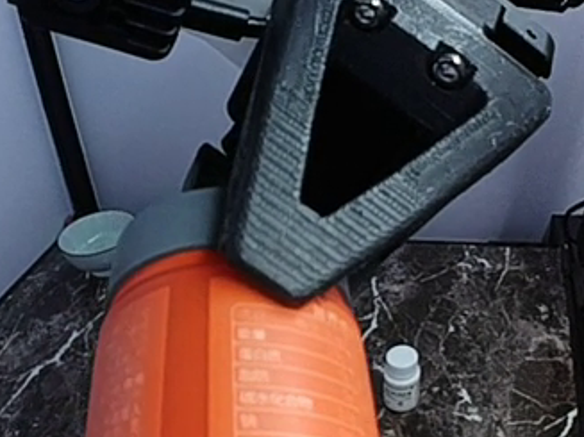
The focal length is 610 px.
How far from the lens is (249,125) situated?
0.354ft

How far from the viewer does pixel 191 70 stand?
822 millimetres

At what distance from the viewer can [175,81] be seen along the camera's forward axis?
83.9cm

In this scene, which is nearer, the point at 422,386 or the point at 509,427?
the point at 509,427

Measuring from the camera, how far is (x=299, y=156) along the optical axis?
10.4cm

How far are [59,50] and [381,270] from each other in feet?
1.881

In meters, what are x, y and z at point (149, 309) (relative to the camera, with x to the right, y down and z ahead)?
(-0.023, 0.015, 0.098)

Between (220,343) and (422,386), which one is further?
(422,386)

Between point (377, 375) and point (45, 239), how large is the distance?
577 mm

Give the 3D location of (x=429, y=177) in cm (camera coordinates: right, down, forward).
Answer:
(2.6, -0.7, 11.2)

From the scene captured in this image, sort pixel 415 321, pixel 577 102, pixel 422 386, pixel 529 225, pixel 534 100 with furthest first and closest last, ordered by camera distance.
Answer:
pixel 529 225, pixel 577 102, pixel 415 321, pixel 422 386, pixel 534 100

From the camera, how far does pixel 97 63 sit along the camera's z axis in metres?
0.858

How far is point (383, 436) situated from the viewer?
0.525 m

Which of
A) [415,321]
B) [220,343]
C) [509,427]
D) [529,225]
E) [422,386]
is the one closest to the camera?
[220,343]

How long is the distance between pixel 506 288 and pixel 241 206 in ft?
2.098

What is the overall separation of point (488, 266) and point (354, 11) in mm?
642

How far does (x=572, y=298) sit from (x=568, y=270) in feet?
0.173

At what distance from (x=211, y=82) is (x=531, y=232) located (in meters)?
0.491

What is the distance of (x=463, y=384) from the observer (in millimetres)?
567

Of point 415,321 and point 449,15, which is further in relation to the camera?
point 415,321

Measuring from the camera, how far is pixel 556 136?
739mm

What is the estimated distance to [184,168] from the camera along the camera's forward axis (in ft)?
2.992

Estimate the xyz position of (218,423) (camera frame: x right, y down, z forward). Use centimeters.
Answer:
(-1.0, 2.8, 8.0)
